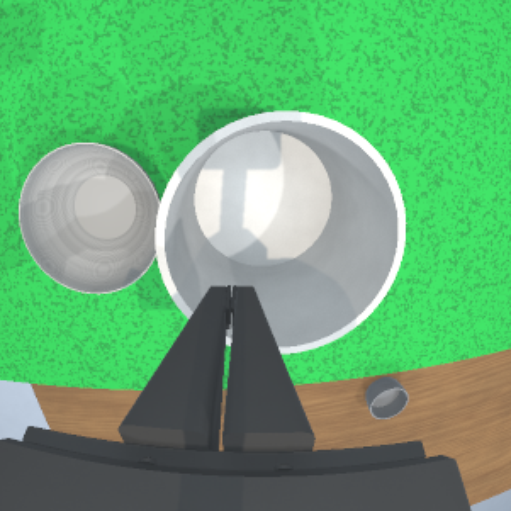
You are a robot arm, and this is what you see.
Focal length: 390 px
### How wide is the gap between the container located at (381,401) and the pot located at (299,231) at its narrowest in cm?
14.4 cm

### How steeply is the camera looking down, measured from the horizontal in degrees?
70 degrees

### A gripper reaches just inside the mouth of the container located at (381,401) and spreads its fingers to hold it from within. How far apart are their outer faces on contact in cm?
3.5 cm

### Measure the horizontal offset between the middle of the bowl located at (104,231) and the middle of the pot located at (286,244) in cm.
11.5 cm

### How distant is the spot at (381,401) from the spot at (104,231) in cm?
29.0 cm

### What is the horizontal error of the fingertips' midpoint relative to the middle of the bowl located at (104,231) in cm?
9.0 cm

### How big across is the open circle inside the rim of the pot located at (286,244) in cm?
11.1 cm

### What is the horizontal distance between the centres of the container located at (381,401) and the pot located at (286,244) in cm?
21.9 cm

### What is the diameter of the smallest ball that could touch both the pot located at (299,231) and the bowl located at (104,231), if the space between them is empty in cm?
0.9 cm

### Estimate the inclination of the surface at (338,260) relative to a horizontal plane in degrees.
86 degrees

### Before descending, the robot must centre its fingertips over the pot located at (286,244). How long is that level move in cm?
2.9 cm

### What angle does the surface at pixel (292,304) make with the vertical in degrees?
4 degrees

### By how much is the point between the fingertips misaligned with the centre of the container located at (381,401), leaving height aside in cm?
22.2 cm

